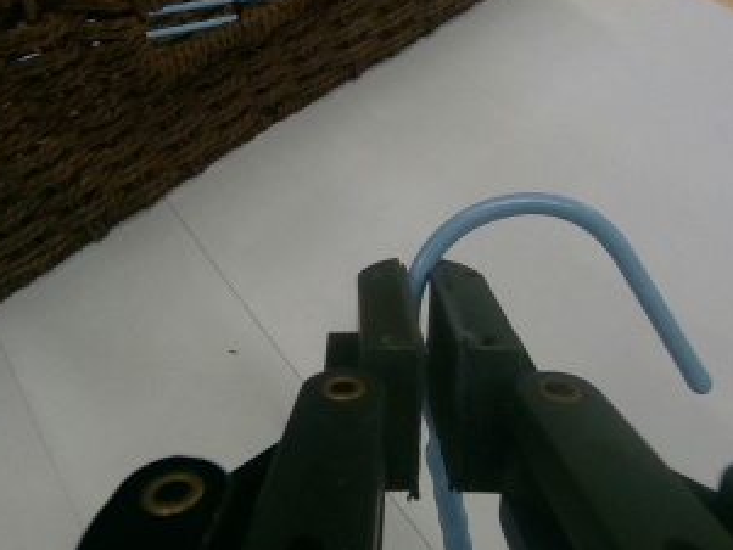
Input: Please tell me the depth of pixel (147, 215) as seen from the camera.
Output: Approx. 24.9 cm.
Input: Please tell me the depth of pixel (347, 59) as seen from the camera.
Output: Approx. 26.7 cm.
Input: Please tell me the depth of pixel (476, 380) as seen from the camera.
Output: Approx. 7.5 cm.
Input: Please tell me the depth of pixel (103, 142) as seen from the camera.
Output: Approx. 21.8 cm.
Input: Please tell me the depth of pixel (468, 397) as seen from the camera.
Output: Approx. 7.5 cm.
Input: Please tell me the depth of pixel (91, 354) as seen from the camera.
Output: Approx. 21.7 cm.
